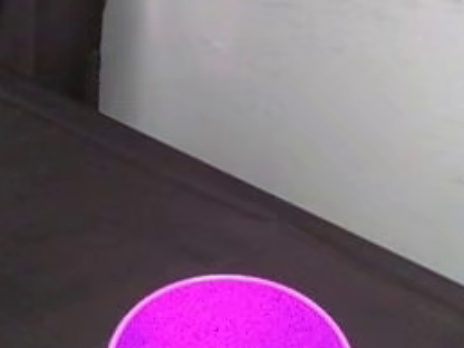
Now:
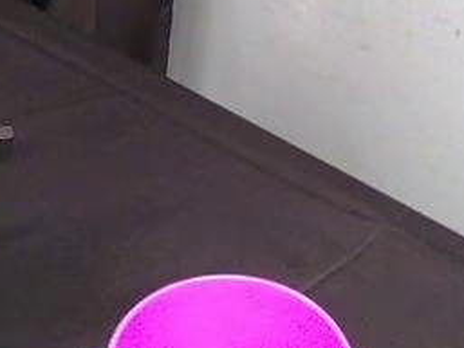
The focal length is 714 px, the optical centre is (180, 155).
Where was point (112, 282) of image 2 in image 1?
[44, 278]
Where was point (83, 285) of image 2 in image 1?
[19, 282]
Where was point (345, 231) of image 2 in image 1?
[245, 230]
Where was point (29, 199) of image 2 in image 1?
out of view
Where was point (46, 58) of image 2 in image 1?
out of view
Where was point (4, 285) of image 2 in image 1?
out of view
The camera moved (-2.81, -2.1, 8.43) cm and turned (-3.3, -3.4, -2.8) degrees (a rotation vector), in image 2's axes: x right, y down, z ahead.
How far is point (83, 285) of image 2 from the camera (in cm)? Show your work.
Same point in image 1: (19, 282)
Lens distortion: small
Without the rotation = (19, 282) rotated by (3.3, 3.4, 2.8) degrees = (59, 232)
Disparity in y = 232 − 285 = -53 px
Pixels from centre = 232 − 155 = 77 px
Depth = (focal length × move down − pixels from centre × move ahead) ÷ disparity = (714 × (-2.1) − 77 × 8.43) ÷ (-53) = (-1499.4 − 649.11) ÷ (-53) = -2148.51 ÷ (-53) = 40.5 cm
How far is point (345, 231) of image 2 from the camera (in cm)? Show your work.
Same point in image 1: (245, 230)
Lens distortion: small
Without the rotation = (245, 230) rotated by (3.3, 3.4, 2.8) degrees = (285, 193)
Disparity in x = 285 − 345 = -60 px
Pixels from centre = 285 − 180 = 105 px
Depth = (focal length × move right − pixels from centre × move ahead) ÷ disparity = (714 × (-2.81) − 105 × 8.43) ÷ (-60) = (-2006.34 − 885.15) ÷ (-60) = -2891.49 ÷ (-60) = 48.2 cm
